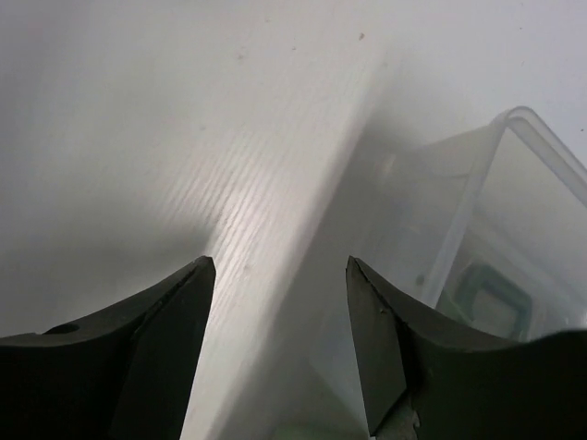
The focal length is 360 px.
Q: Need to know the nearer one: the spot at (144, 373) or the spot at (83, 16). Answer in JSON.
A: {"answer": "spot at (144, 373)"}
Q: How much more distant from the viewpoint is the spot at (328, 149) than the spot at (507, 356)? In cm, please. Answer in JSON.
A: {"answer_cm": 23.1}
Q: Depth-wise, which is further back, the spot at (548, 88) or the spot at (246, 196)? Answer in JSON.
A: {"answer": "spot at (548, 88)"}
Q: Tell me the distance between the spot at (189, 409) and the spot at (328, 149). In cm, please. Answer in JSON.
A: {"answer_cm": 20.5}
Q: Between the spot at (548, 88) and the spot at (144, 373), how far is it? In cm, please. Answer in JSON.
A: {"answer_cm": 48.3}
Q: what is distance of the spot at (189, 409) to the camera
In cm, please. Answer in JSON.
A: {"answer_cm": 23.5}
